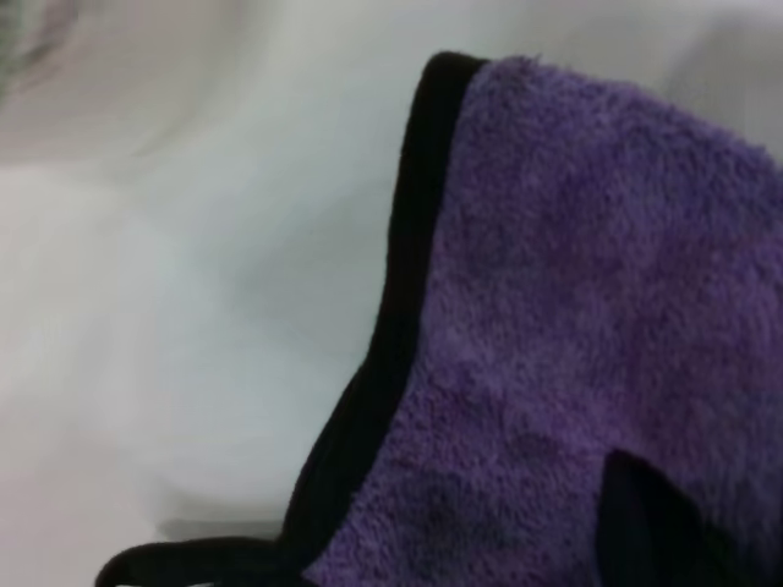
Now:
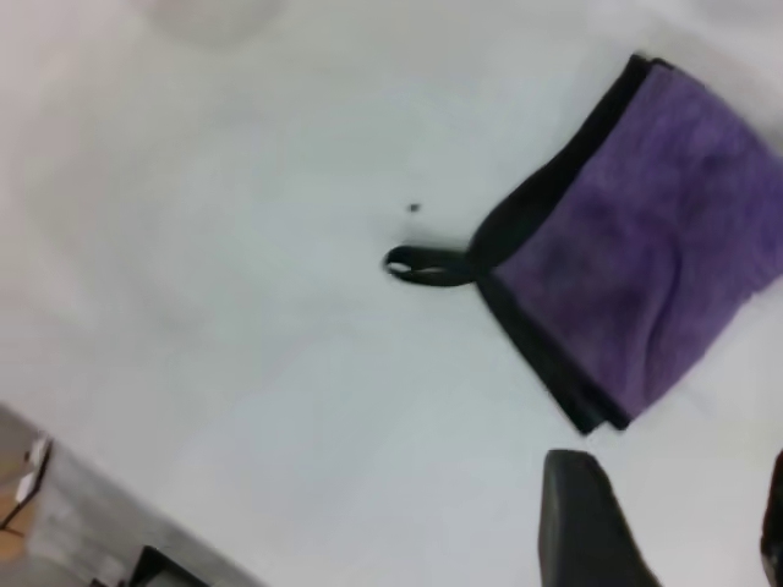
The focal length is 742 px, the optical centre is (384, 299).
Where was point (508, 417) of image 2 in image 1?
out of view
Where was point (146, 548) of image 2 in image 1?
out of view
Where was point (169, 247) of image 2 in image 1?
out of view
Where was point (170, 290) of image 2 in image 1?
out of view
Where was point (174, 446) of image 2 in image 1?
out of view
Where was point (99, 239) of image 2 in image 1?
out of view
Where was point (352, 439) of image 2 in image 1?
out of view
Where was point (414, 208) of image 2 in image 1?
out of view
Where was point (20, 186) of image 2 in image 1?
out of view
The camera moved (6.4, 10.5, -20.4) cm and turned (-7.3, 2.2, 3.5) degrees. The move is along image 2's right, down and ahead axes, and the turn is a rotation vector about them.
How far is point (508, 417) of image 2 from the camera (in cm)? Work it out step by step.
Match in image 1: out of view, so can't triangulate
Depth ≈ 35.0 cm
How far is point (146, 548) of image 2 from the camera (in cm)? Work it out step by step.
Match in image 1: out of view, so can't triangulate
Depth ≈ 46.0 cm
